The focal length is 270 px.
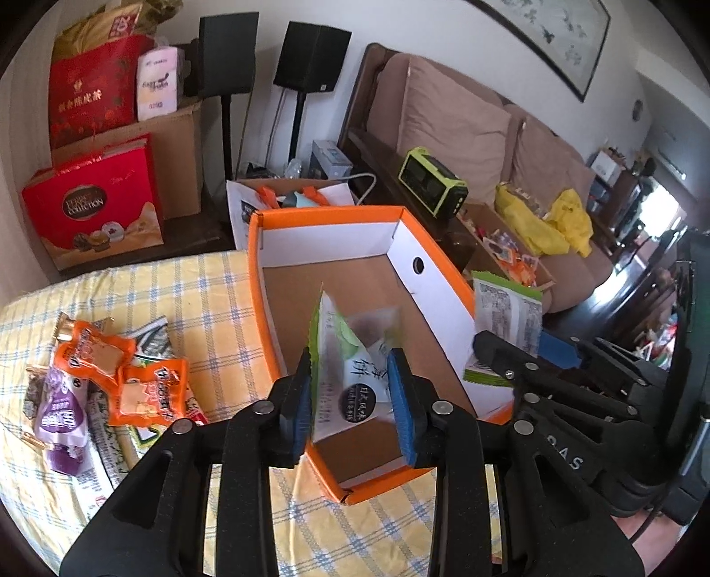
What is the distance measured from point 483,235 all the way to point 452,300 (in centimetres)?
56.6

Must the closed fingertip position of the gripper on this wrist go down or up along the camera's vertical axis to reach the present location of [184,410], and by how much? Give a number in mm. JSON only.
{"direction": "down", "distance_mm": 56}

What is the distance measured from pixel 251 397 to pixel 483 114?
1.064 m

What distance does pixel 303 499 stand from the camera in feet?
0.509

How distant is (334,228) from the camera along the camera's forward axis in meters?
0.287

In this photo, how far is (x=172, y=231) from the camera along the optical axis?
529mm

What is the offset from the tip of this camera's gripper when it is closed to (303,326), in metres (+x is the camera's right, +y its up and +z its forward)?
(-0.047, -0.003, 0.127)

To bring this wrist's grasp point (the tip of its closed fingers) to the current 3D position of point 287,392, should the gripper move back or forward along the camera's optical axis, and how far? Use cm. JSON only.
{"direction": "back", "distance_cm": 4.5}

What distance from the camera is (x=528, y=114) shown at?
0.906 m

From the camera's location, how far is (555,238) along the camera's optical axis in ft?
2.560

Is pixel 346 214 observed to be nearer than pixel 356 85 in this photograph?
Yes

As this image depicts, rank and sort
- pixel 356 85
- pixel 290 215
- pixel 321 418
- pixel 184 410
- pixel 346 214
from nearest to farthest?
pixel 321 418 → pixel 184 410 → pixel 290 215 → pixel 346 214 → pixel 356 85

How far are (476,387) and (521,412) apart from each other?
0.552 ft

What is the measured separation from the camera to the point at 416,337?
280mm

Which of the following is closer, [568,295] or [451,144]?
[451,144]

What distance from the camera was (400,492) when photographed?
17.2 centimetres

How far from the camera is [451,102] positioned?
69.0cm

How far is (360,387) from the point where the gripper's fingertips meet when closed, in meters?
0.024

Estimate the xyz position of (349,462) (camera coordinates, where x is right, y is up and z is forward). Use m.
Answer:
(-0.003, -0.136, 0.182)

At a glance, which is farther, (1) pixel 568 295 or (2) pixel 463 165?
(1) pixel 568 295

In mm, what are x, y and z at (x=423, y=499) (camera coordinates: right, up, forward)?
(58, -175, 169)

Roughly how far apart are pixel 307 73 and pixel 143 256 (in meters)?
0.617

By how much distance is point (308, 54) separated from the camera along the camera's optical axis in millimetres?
526

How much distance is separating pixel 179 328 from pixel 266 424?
20.4cm

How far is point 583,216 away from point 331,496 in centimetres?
168.6

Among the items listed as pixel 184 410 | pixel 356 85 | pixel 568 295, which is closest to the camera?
pixel 184 410

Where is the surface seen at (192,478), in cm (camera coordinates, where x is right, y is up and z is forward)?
(-4.1, -4.9, 4.8)
